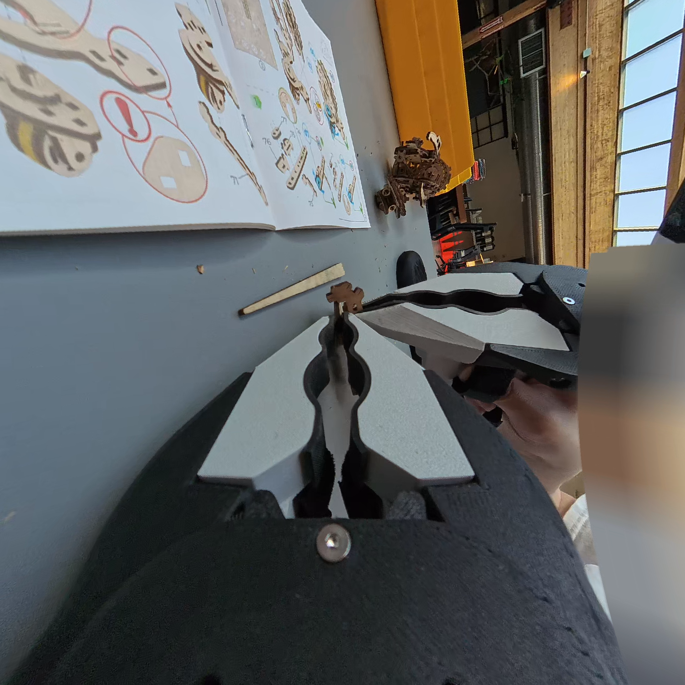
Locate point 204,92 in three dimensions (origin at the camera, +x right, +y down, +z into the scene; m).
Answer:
(-0.044, -0.080, 0.092)

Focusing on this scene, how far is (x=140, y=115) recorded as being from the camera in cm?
7.4

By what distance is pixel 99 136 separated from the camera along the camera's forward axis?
2.59 inches

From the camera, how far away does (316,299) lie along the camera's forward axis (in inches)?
6.57

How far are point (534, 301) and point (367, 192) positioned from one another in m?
0.185

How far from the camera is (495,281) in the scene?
0.551 feet

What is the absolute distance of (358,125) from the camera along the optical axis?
273mm

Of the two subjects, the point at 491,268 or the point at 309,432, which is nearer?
the point at 309,432

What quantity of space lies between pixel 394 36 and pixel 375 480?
595 millimetres

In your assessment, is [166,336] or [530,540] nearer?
[530,540]

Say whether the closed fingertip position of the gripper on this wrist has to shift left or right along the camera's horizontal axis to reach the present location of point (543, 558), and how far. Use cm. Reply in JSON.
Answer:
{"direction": "right", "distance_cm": 3.7}

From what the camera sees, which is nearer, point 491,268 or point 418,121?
point 491,268

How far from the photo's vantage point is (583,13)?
4.703 meters

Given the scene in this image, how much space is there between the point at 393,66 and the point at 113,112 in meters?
0.529

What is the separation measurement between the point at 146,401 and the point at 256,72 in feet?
0.482

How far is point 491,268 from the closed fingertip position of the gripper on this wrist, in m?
0.102

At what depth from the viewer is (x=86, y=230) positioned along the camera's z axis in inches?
2.52

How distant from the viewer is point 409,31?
0.408m

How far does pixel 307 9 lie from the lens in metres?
0.197

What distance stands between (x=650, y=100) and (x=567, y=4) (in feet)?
6.829

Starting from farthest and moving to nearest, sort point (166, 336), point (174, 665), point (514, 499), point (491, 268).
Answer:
point (491, 268), point (166, 336), point (514, 499), point (174, 665)

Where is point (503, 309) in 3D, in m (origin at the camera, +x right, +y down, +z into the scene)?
(0.084, -0.017, 0.151)

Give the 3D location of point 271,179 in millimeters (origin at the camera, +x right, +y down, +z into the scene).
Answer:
(-33, -76, 134)

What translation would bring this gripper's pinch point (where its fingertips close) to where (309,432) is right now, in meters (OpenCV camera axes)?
(-0.008, 0.038, -0.078)

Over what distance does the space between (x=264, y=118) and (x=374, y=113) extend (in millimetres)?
272

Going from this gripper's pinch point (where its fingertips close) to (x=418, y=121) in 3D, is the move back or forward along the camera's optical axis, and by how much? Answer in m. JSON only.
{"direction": "forward", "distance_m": 0.293}

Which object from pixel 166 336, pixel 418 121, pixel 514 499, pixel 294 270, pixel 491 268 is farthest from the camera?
pixel 418 121
